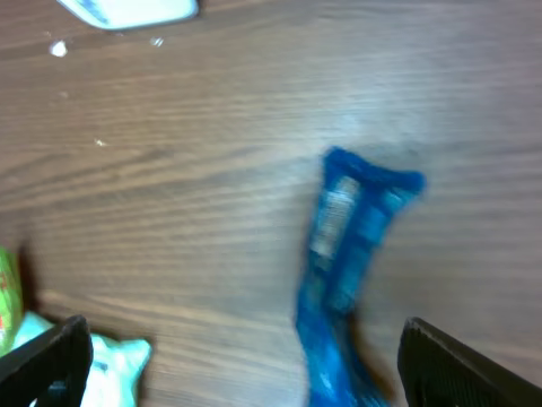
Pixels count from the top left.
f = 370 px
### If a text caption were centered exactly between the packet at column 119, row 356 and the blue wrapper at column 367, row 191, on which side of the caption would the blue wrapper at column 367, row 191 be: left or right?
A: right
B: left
A

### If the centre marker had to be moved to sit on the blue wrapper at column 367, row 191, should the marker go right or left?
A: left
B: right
B

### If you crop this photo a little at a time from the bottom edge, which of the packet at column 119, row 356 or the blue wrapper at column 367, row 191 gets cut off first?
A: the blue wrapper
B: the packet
B

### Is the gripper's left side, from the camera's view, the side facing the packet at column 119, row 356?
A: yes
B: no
A

